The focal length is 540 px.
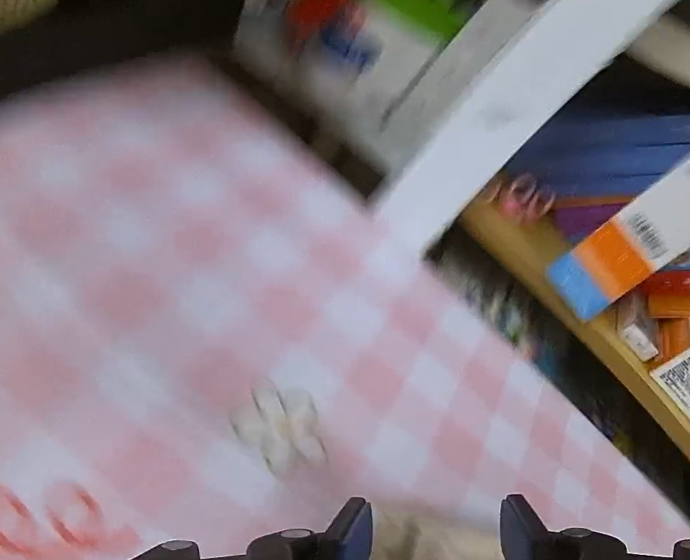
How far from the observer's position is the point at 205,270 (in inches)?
9.05

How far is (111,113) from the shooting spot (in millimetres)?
265

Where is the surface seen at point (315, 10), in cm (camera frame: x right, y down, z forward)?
(-2.6, -17.8, 32.7)

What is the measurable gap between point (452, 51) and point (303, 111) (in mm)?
107

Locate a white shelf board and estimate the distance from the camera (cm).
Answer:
(555, 95), 26.2 cm

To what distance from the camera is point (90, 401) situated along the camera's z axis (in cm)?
16.7

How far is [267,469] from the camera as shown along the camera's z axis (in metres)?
0.183

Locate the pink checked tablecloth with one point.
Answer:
[95, 328]

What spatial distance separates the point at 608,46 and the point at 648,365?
214mm

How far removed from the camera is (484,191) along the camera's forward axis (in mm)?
324

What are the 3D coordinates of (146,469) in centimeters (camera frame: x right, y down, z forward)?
(-6.7, 5.8, 16.2)

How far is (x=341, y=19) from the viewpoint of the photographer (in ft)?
1.137

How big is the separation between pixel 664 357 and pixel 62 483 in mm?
351

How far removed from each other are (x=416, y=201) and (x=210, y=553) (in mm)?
232

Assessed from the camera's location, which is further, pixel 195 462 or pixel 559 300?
pixel 559 300

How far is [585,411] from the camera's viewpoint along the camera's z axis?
0.304 meters

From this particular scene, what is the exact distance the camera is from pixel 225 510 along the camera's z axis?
166 mm

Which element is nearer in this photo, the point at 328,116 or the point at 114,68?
the point at 114,68

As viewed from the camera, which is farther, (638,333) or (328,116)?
(328,116)
